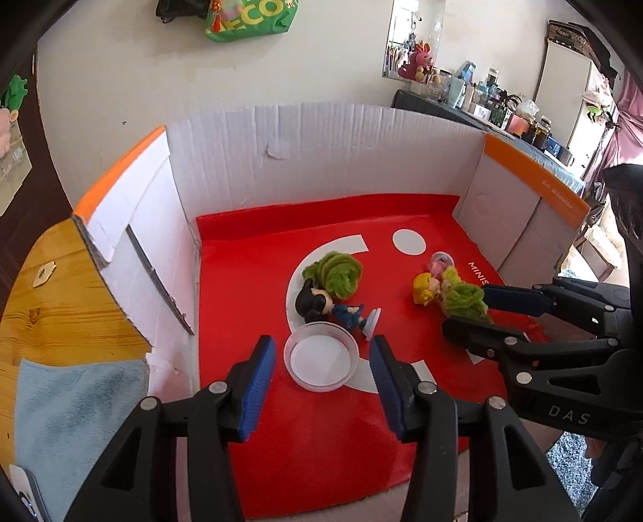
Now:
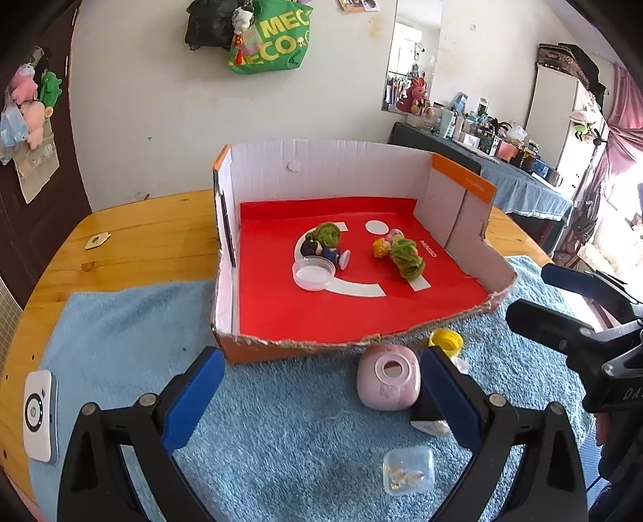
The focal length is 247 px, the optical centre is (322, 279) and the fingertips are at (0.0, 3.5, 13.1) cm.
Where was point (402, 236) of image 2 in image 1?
[455, 269]
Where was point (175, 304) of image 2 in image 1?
[118, 405]
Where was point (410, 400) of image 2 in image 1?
out of view
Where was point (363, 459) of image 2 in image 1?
out of view
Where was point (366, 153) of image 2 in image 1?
[394, 127]
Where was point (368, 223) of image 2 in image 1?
[396, 234]
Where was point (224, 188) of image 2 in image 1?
[139, 217]
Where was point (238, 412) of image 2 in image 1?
out of view
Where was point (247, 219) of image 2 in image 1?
[208, 239]
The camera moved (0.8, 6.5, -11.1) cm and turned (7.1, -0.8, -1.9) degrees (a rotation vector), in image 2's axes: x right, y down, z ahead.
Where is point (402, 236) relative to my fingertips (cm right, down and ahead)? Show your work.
Same point in image 1: (455, 269)
Lens distortion: large, but it has little effect on this depth
Without the rotation = (455, 269) rotated by (-7.1, 0.8, 1.9) degrees = (460, 304)
Shift in y = 304 − 236 = 68 px
Pixels from centre = 304 − 279 = 25 px
Depth = (focal length × move down − pixels from centre × move ahead) / shift = (247 × 6.5 − 25 × (-11.1)) / 68 = (1605.5 − (-277.5)) / 68 = 1883 / 68 = 27.7 cm
Right of the camera ≈ 9.4 cm
Down from the camera ≈ -5.1 cm
Offset = (right, down, depth) − fingertips = (9.4, -5.1, 27.7) − (0.0, 3.5, 13.1) = (9.4, -8.6, 14.6) cm
Between the fingers? no
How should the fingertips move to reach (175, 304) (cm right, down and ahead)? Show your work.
Same point in image 1: (118, 405)
Lens distortion: too large to triangulate
Depth by eye ≈ 20.5 cm
Right of the camera ≈ -14.1 cm
Down from the camera ≈ 2.4 cm
Offset = (right, down, depth) − fingertips = (-14.1, 2.4, 20.5) − (0.0, 3.5, 13.1) = (-14.1, -1.1, 7.4) cm
Between the fingers? no
